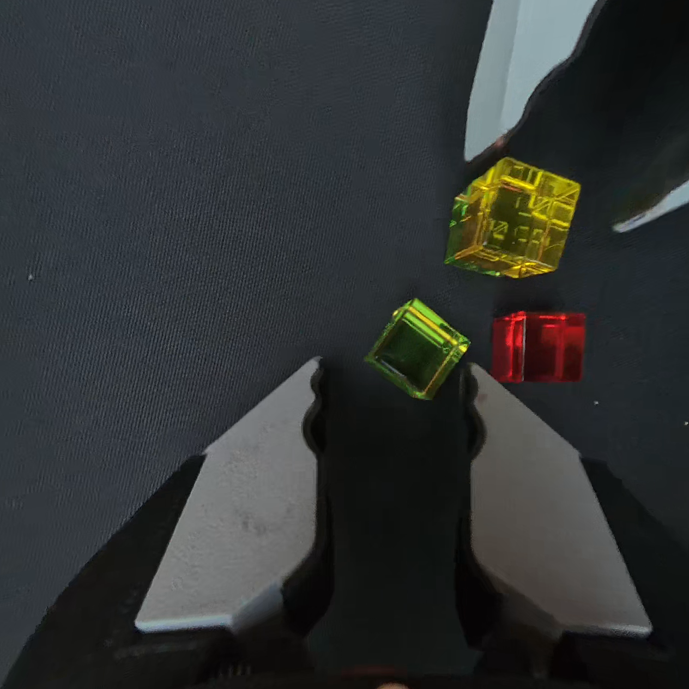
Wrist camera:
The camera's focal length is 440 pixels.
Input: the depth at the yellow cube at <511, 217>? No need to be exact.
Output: Approx. 13 cm.
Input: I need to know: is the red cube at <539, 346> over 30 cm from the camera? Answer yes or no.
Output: No.
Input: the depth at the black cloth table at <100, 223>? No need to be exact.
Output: Approx. 16 cm.
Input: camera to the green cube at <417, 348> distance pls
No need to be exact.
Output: Approx. 15 cm.
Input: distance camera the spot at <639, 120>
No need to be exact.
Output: Approx. 17 cm.
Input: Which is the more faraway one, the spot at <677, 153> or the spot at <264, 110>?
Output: The spot at <264, 110>.
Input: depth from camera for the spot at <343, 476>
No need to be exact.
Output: Approx. 16 cm.
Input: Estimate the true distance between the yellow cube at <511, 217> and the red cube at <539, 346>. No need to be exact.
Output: Approx. 5 cm.
